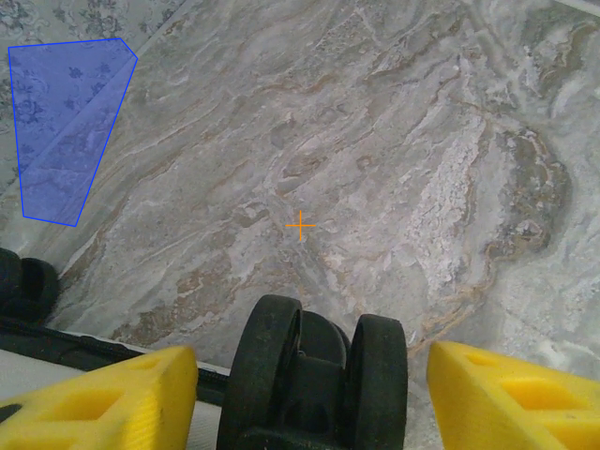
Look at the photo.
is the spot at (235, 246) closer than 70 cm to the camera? Yes
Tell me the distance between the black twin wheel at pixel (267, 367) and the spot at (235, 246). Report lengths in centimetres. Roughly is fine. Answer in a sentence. I get 23 cm.
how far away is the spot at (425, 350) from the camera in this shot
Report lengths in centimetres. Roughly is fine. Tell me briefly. Depth: 26 cm.
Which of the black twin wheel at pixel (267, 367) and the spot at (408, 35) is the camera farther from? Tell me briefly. The spot at (408, 35).
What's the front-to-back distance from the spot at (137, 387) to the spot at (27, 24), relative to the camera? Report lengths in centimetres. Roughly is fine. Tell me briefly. 25 cm, approximately.
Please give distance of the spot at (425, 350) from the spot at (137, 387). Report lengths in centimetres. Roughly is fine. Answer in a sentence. I get 23 cm.
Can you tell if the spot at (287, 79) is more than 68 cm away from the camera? No
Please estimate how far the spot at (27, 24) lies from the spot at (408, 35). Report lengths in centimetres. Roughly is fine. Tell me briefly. About 34 cm, straight-line.
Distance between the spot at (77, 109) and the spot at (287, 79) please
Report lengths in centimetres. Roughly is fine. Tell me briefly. Estimated: 22 cm.
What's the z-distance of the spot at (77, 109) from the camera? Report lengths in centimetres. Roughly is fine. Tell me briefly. Roughly 37 cm from the viewpoint.
